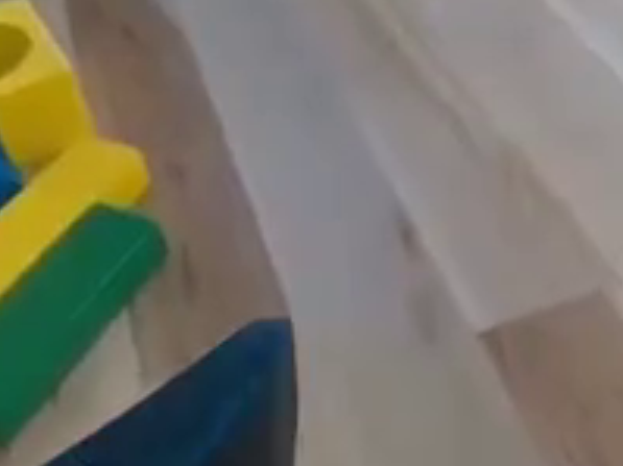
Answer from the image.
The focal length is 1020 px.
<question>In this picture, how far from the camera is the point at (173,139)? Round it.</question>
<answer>36 cm</answer>
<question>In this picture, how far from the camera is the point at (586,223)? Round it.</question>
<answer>30 cm</answer>
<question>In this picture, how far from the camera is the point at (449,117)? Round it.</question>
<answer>34 cm</answer>
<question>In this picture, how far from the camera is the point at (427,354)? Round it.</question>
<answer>27 cm</answer>
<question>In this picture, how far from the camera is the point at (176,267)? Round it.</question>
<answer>31 cm</answer>
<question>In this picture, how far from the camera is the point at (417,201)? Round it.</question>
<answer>31 cm</answer>
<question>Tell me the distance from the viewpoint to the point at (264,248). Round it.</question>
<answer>31 cm</answer>
